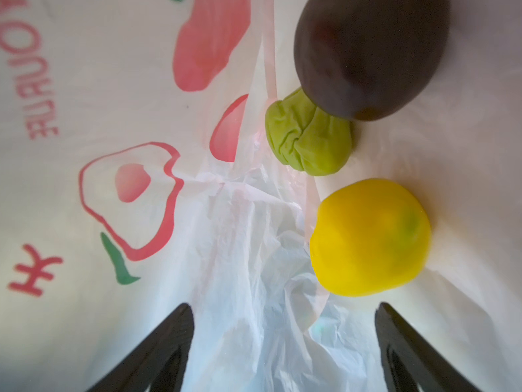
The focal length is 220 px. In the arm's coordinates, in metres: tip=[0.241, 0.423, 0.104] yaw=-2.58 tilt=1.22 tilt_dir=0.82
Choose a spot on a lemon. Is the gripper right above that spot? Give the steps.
Lemon: at (369, 237)
Going straight down, the gripper lands at: (392, 267)
Gap right in the image ≈ -0.014 m
Gap up in the image ≈ 0.010 m
Image right, in the arm's axes = (cos(yaw), sin(yaw)) = (cos(-2.58), sin(-2.58)) = (-0.846, -0.533)
Image up, in the arm's axes = (-sin(yaw), cos(yaw)) = (0.533, -0.846)
Move = gap right × image right + gap up × image up = -0.014 × (-0.846, -0.533) + 0.010 × (0.533, -0.846) = (0.017, -0.001) m
Target = tip + move = (0.241, 0.423) + (0.017, -0.001) = (0.258, 0.422) m
Length of the move = √(0.017² + (-0.001)²) = 0.017 m
Lined up (within 0.02 m)? 0.017 < 0.02, so yes
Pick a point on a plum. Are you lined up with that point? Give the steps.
Plum: at (371, 52)
Going straight down, the gripper lands at: (392, 267)
Gap right in the image ≈ -0.038 m
Gap up in the image ≈ 0.083 m
Image right, in the arm's axes = (cos(yaw), sin(yaw)) = (cos(-2.58), sin(-2.58)) = (-0.846, -0.533)
Image up, in the arm's axes = (-sin(yaw), cos(yaw)) = (0.533, -0.846)
Move = gap right × image right + gap up × image up = -0.038 × (-0.846, -0.533) + 0.083 × (0.533, -0.846) = (0.076, -0.050) m
Target = tip + move = (0.241, 0.423) + (0.076, -0.050) = (0.317, 0.373) m
Length of the move = √(0.076² + (-0.050)²) = 0.091 m
Lined up (within 0.02 m)? 0.091 ≥ 0.02, so no
